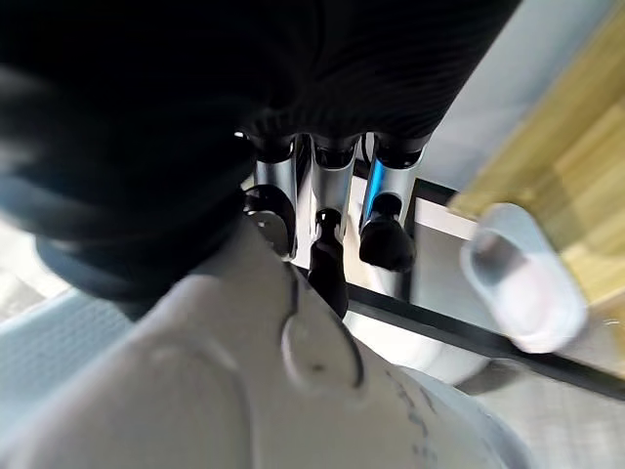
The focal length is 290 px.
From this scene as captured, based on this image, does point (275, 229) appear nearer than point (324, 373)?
No

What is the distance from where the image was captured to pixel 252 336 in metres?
0.060

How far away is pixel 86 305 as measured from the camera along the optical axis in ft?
0.174

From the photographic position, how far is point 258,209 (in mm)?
107

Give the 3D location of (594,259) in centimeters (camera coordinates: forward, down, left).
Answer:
(28.6, 1.2, -28.5)

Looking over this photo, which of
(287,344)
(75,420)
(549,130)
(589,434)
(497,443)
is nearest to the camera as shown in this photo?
(75,420)

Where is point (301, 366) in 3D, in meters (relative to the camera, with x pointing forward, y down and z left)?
(0.061, 0.025, 0.001)

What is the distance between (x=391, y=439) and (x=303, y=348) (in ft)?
0.089

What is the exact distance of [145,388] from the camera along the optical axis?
4.7 centimetres

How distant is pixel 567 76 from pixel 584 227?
17.1 cm

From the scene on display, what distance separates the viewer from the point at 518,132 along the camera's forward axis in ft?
1.251

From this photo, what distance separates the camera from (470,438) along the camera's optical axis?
81 millimetres

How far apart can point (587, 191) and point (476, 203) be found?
0.484 feet

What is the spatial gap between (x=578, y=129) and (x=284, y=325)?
0.479 m

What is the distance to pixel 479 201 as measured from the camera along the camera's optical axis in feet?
1.502

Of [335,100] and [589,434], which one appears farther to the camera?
[589,434]

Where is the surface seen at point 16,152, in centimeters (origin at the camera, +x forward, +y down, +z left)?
(3.7, -1.2, 3.7)

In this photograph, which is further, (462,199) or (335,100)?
(462,199)

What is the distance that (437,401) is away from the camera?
0.266ft

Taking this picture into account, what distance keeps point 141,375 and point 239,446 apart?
0.020m

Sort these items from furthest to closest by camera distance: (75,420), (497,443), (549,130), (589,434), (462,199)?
(589,434) → (462,199) → (549,130) → (497,443) → (75,420)

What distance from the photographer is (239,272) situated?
65 mm
